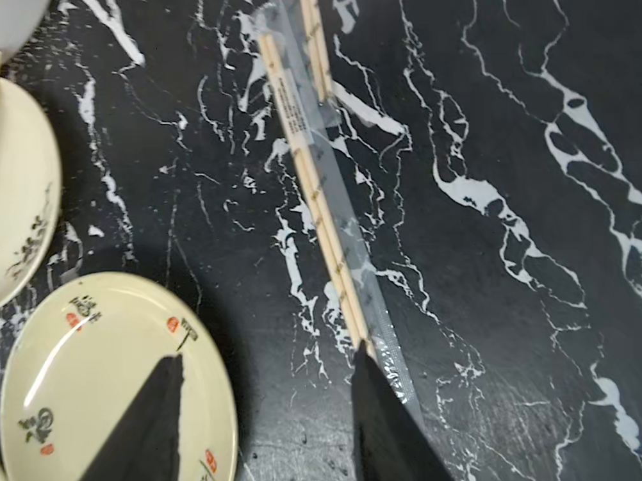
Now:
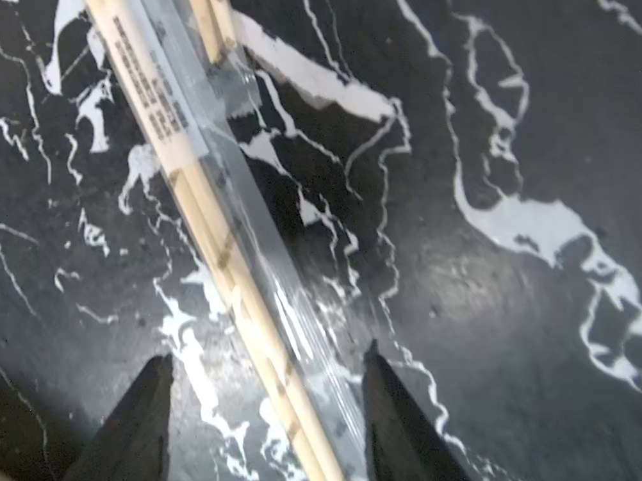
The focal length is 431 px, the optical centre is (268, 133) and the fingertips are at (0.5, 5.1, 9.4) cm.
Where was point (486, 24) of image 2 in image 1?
[448, 94]
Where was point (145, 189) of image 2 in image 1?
[279, 160]
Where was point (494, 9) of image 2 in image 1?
[452, 88]
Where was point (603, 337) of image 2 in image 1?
[512, 257]
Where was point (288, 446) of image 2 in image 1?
[338, 312]
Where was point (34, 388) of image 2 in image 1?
[200, 267]
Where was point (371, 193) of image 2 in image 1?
[392, 170]
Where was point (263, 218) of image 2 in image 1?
[337, 177]
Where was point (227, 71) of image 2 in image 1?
[327, 106]
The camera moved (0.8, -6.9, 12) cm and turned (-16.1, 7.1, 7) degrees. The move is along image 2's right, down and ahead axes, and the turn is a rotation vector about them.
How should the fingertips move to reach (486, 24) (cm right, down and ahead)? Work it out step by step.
In image 1: (448, 94)
Lens distortion: small
Corrected for the turn = (448, 94) rotated by (16.1, -7.1, -7) degrees = (385, -50)
Shift in x = 385 - 486 = -101 px
Pixels from centre = 385 - 268 = 117 px
Depth = (focal length * move right - pixels from centre * move ahead) / shift = (431 * 0.8 - 117 * 12) / (-101) = (344.8 - 1404) / (-101) = -1059.2 / (-101) = 10.5 cm
Right of the camera ≈ 5.3 cm
Down from the camera ≈ -2.5 cm
Offset = (right, down, depth) - fingertips = (5.3, -2.5, 10.5) - (0.5, 5.1, 9.4) = (4.8, -7.6, 1.1) cm
Would closing now pinch that exact spot? no
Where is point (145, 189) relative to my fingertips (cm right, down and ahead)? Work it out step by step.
In image 1: (279, 160)
Lens distortion: small
Corrected for the turn = (279, 160) rotated by (16.1, -7.1, -7) degrees = (221, 39)
Shift in y = 39 - 189 = -150 px
Pixels from centre = 39 - 133 = -94 px
Depth = (focal length * move down - pixels from centre * move ahead) / shift = (431 * (-6.9) - (-94) * 12) / (-150) = (-2973.9 - (-1128)) / (-150) = -1845.9 / (-150) = 12.3 cm
Right of the camera = (x - centre x) * depth / focal length = (145 - 268) * 12.3 / 431 = -3.5 cm
Down from the camera = (y - centre y) * depth / focal length = (189 - 133) * 12.3 / 431 = 1.6 cm
Offset = (right, down, depth) - fingertips = (-3.5, 1.6, 12.3) - (0.5, 5.1, 9.4) = (-4.0, -3.5, 2.9) cm
Would closing now pinch that exact spot? no
